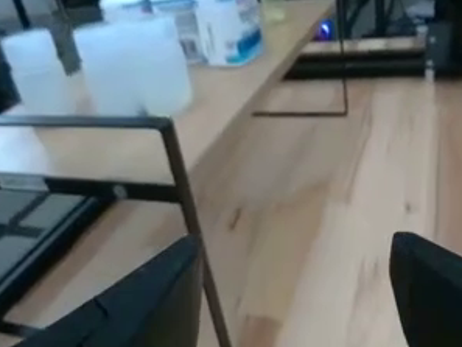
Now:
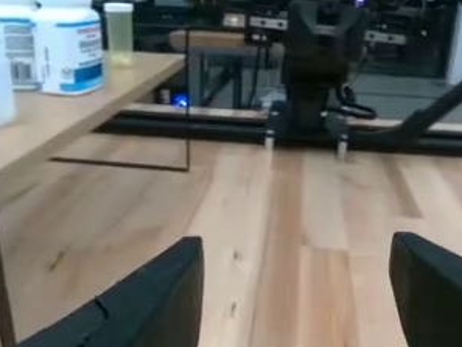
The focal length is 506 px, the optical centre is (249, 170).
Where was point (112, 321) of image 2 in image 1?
on the gripper
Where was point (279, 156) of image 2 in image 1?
[442, 89]
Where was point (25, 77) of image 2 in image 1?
[191, 51]
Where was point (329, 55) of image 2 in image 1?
out of view
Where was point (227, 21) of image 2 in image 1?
out of view
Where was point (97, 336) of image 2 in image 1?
on the gripper
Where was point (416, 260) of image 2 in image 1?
on the gripper
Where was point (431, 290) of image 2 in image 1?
on the gripper
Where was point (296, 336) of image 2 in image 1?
out of view
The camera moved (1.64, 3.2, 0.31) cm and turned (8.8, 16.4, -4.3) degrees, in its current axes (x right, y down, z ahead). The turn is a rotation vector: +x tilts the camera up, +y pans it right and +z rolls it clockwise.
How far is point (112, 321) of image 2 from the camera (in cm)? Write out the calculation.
Same point in image 1: it moves with the camera, so can't triangulate
Estimated depth ≈ 6.7 cm
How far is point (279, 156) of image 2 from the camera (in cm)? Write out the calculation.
Same point in image 1: (442, 89)
Lens distortion: small
Corrected for the turn = (442, 89) rotated by (-8.8, -16.4, 4.3) degrees = (290, 179)
Shift in y = 179 - 156 = 23 px
Pixels from centre = 179 - 170 = 9 px
Depth = (focal length * move down - pixels from centre * move ahead) / shift = (506 * 3.2 - 9 * 0.31) / 23 = (1619.2 - 2.79) / 23 = 1616.41 / 23 = 70.3 cm
